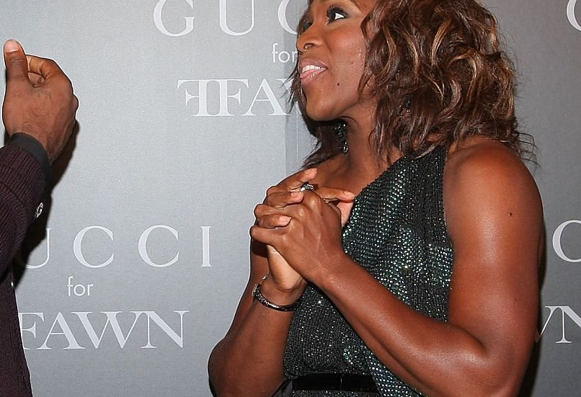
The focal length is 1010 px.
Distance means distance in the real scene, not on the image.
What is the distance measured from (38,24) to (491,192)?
1.24 metres

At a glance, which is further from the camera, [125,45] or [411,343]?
[125,45]

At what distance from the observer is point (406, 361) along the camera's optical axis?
1.39m

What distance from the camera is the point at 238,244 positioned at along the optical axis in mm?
2328

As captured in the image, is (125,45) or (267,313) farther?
(125,45)

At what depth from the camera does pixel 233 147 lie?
232 cm

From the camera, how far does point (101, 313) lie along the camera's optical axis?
2308 millimetres

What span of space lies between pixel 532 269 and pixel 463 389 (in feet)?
0.65

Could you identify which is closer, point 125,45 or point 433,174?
point 433,174

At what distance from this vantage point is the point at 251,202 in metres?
2.32

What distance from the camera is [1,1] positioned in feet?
7.38

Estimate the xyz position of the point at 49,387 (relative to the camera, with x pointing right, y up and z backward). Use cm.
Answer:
(-55, -43, -230)

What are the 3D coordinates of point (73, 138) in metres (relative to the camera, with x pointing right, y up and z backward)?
(-0.50, 0.14, -2.29)

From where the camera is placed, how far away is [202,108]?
231 centimetres

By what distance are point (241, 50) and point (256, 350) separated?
2.92 ft

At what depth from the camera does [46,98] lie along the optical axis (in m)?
1.51

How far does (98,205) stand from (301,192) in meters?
0.92

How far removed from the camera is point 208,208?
232 cm

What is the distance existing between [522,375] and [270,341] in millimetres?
387

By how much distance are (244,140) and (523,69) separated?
659 mm

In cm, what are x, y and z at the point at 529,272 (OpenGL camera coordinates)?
(33, -10, -145)
